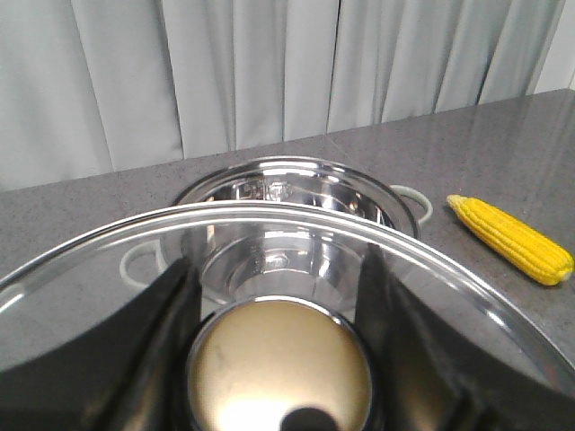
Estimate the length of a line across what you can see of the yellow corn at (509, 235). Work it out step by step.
Real size: about 4.6 cm
Endpoints: (498, 251), (519, 221)
Apparent size = sqrt((519 - 498)^2 + (251 - 221)^2) = 37 px
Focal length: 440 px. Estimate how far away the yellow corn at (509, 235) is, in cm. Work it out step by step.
Depth = focal length * real size / apparent size = 440 * 4.6 / 37 = 54.7 cm
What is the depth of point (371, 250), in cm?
13.0
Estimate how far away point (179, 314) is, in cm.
9.9
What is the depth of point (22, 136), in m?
0.645
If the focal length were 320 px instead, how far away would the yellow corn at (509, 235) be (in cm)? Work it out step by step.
Depth = focal length * real size / apparent size = 320 * 4.6 / 37 = 39.8 cm
